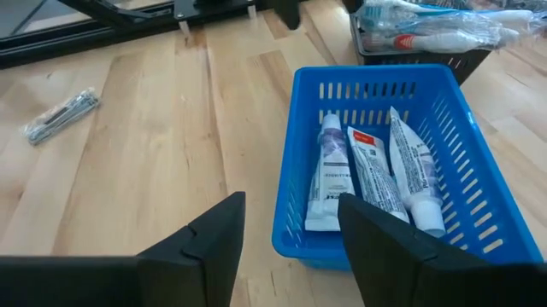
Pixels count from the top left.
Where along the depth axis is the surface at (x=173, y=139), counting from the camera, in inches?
Somewhere near 10.7 inches.
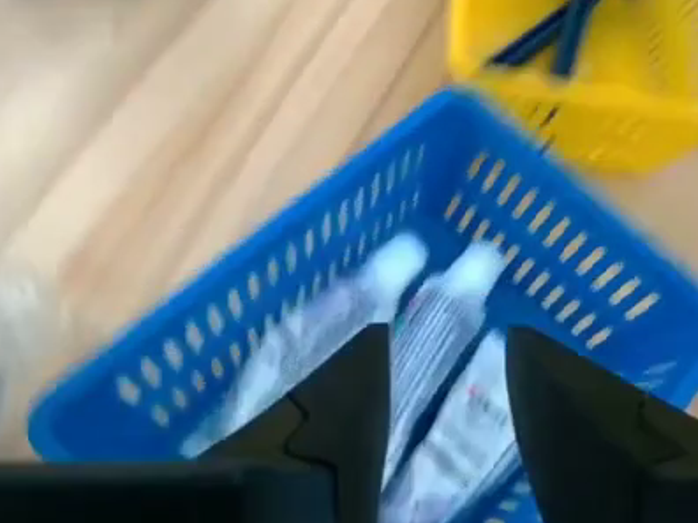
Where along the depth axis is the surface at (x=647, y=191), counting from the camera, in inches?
Somewhere near 9.3 inches.
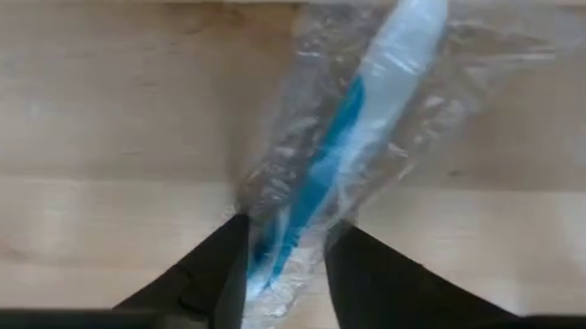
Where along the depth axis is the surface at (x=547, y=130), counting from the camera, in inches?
Somewhere near 3.0 inches.
